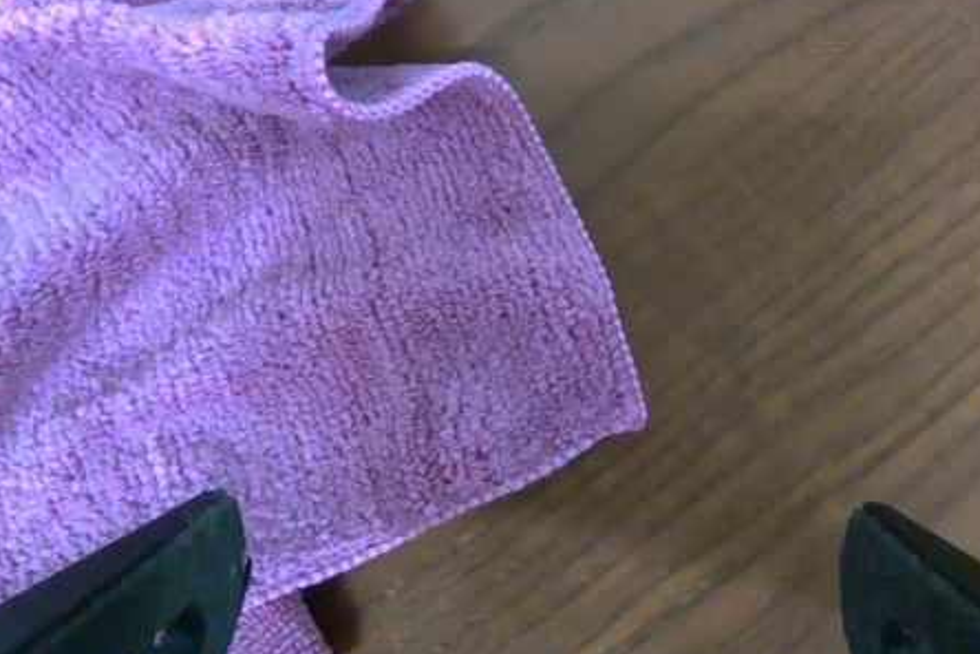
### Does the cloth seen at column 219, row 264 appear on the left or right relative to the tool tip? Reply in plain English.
The cloth seen at column 219, row 264 is positioned to the gripper's left.

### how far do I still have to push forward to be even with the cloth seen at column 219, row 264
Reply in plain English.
The fingertips would draw even with the cloth seen at column 219, row 264 after a forward move of 66 mm.

